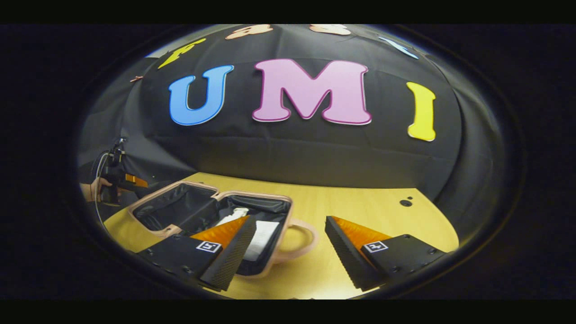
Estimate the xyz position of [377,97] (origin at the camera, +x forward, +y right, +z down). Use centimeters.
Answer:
(30.0, 30.0, -28.9)

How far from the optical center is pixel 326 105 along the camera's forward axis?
35.9 cm

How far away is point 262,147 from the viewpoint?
19.01 inches

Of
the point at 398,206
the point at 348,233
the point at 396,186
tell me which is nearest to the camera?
the point at 348,233

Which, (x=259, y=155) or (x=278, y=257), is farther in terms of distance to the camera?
(x=259, y=155)

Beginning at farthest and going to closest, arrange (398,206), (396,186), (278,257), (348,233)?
(396,186)
(398,206)
(278,257)
(348,233)

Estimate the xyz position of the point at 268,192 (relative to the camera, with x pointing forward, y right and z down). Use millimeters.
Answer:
(511, -75, 86)

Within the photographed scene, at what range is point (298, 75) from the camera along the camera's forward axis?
31.0cm

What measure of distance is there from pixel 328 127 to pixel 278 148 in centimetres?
19.0

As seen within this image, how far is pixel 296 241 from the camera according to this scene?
284mm

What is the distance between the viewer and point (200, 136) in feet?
1.648

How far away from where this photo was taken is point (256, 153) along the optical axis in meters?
0.501

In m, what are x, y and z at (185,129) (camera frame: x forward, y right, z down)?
(0.450, -0.477, -0.226)

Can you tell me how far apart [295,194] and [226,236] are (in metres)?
0.420

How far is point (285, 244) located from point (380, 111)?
1.749 feet

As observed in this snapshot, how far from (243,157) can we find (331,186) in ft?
1.256

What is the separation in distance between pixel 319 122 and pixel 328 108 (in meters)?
0.062

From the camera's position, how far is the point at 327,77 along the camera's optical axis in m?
0.299

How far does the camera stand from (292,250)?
0.254 meters

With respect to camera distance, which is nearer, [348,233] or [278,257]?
[348,233]

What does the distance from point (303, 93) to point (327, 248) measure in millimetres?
485

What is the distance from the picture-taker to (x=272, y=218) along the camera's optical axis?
34.5 centimetres
